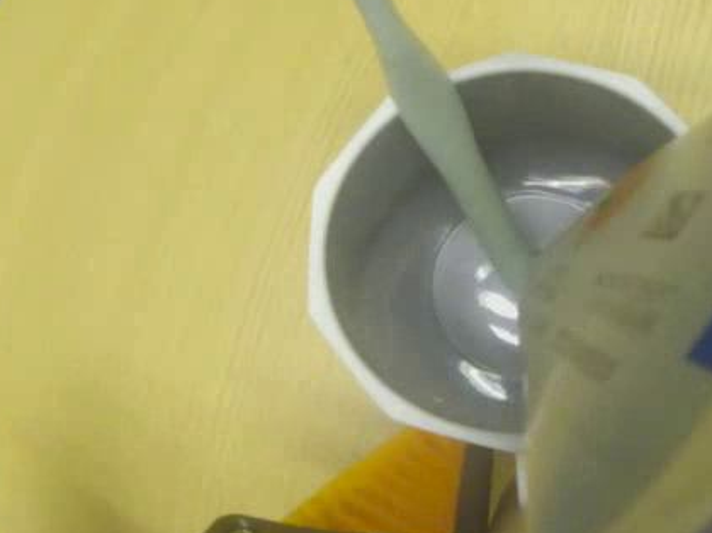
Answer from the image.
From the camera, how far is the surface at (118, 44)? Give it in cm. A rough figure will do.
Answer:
around 30 cm
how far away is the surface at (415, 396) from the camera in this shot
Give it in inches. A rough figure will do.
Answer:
around 4 in
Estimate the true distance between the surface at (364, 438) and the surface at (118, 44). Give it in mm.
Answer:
around 284 mm
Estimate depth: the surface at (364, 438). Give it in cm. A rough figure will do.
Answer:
around 21 cm
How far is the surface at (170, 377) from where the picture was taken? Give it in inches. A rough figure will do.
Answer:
around 10 in
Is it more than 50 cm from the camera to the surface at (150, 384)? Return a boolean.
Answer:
false
